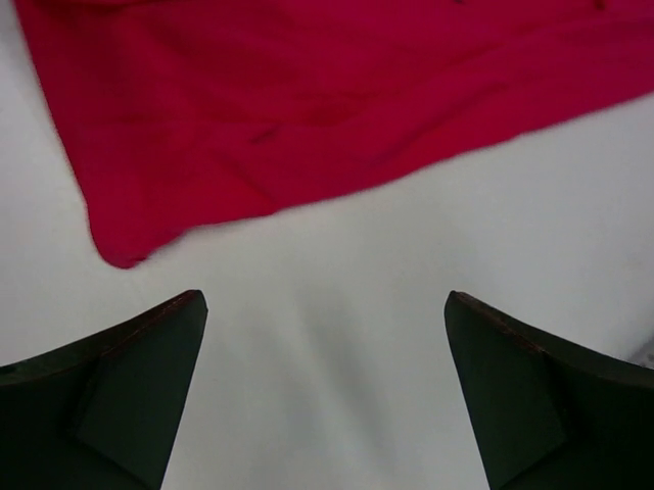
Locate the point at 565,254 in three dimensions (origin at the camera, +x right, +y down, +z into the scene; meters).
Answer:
(0.186, 0.009, 0.307)

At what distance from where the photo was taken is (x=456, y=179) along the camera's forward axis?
0.944ft

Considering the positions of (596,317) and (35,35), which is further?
(596,317)

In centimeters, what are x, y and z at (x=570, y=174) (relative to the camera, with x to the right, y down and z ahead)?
(18.9, -5.3, 30.4)

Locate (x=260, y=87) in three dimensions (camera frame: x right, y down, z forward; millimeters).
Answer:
(-41, -101, 258)

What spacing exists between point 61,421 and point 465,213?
0.27 meters

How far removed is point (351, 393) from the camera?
0.929 ft

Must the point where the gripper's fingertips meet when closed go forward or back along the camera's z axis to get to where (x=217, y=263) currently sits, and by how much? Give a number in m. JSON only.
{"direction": "forward", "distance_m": 0.113}

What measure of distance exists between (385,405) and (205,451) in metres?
0.13

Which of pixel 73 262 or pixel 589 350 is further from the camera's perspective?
pixel 73 262

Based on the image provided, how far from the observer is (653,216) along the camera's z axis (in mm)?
319

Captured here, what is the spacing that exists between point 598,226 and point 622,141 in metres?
0.07

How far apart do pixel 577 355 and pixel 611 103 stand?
0.31 metres

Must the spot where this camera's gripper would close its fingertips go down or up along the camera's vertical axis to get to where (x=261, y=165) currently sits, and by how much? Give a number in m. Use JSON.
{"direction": "up", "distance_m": 0.071}

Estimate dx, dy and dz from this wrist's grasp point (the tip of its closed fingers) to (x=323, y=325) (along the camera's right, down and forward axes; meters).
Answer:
(0.000, 0.035, 0.128)

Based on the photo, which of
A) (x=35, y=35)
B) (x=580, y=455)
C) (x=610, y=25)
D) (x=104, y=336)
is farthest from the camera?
(x=610, y=25)

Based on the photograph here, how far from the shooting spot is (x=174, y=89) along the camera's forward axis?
0.25 meters

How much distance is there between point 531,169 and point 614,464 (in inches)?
10.82

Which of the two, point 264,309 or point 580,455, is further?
point 264,309

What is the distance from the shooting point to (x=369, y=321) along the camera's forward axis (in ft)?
0.93

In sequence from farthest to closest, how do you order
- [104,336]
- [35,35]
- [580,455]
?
[35,35] → [104,336] → [580,455]

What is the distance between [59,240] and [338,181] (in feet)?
0.58

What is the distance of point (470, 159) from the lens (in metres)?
0.29

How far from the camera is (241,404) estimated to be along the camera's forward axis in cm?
27.0

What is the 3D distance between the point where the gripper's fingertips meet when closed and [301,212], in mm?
128

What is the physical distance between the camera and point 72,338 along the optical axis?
249 mm

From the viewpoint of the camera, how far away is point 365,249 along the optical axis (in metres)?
0.28
